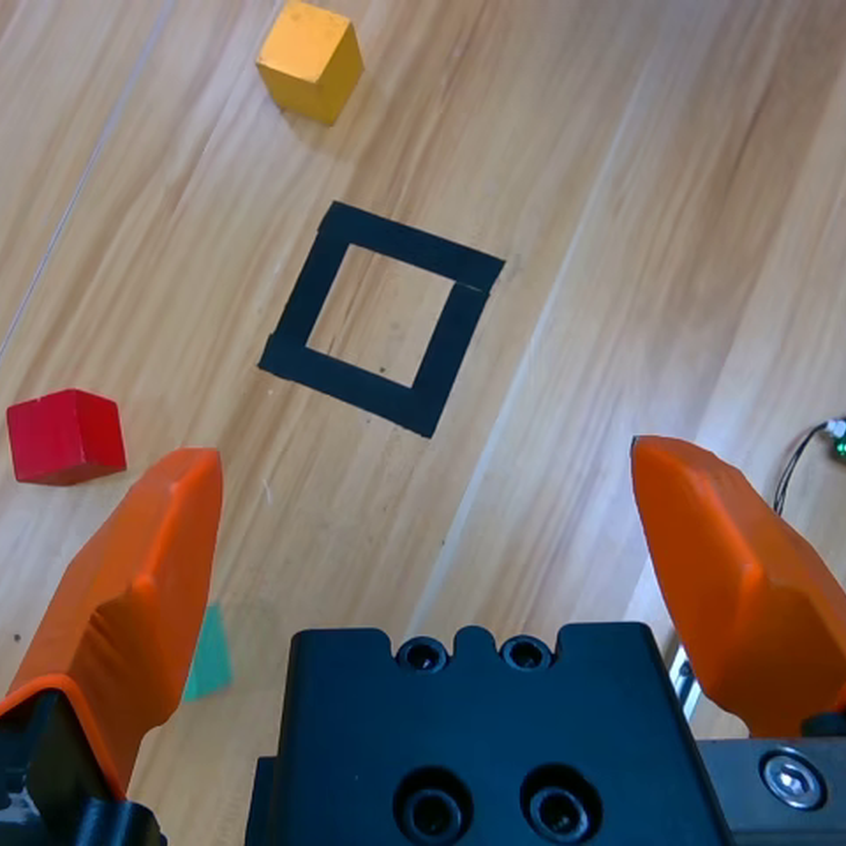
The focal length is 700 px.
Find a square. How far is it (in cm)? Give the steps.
Location: (415, 406)
Edges: (345, 401), (415, 230)
Span in the image = √((415 − 345)² + (401 − 230)²) = 185 px
Physical span ≈ 10.0 cm
Depth = focal length × physical span / span in the image = 700 × 10.0 / 185 = 37.8 cm
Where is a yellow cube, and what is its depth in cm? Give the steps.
Location: (309, 60)
Edges: (264, 43), (356, 79)
Span in the image = √((356 − 264)² + (79 − 43)²) = 99 px
Physical span ≈ 5.2 cm
Depth = focal length × physical span / span in the image = 700 × 5.2 / 99 = 36.8 cm
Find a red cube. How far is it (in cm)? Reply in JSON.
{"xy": [66, 441], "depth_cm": 34.8}
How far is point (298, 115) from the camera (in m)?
0.398
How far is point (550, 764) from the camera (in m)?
0.066
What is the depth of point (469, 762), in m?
0.066
